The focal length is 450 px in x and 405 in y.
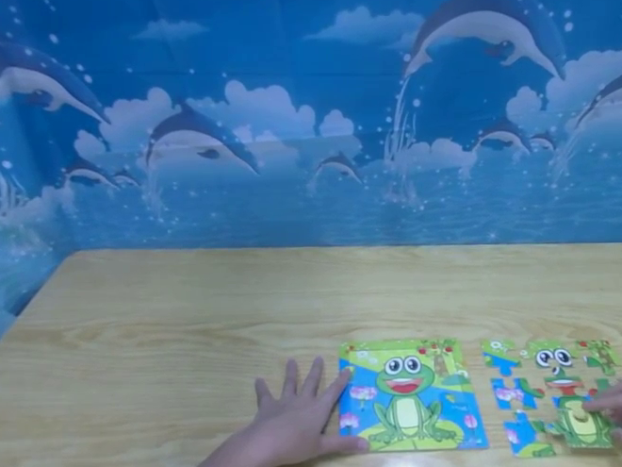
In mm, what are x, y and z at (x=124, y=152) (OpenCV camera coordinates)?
(-259, -123, 664)

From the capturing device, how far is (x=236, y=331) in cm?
58.1

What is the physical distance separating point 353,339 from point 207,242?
31.3 centimetres

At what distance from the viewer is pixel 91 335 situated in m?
0.592

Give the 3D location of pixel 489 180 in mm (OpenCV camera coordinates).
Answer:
(257, -84, 633)

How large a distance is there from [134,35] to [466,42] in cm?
39.5

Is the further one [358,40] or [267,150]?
[267,150]

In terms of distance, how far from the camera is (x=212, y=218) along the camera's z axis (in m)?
0.706

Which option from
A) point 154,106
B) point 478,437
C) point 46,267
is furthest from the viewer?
point 46,267

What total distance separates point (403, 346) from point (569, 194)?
363 mm

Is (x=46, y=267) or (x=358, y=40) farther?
(x=46, y=267)

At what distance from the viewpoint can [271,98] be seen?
592 millimetres

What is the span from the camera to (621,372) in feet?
1.559

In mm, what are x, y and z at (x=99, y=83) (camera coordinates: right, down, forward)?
(-268, -210, 616)

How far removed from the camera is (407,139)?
1.960 ft

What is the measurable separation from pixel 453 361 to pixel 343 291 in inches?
7.38

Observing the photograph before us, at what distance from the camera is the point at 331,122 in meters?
0.596

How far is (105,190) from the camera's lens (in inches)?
27.46

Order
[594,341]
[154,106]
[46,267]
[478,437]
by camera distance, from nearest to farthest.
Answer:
[478,437] < [594,341] < [154,106] < [46,267]

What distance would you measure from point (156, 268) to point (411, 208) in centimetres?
40.5

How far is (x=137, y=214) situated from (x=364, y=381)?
44.7cm

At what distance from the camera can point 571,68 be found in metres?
0.545

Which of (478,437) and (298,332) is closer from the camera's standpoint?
(478,437)
